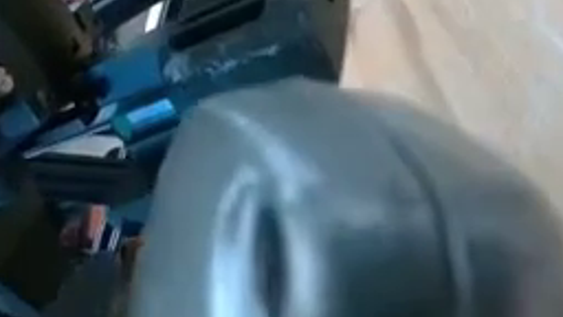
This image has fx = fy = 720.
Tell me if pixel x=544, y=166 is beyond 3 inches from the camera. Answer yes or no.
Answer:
yes
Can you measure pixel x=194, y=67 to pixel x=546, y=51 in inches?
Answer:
3.6 inches
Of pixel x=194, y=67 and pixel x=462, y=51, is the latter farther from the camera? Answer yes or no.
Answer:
yes
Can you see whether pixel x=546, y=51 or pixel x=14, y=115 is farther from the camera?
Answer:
pixel x=546, y=51
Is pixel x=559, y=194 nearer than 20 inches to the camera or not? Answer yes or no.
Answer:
yes
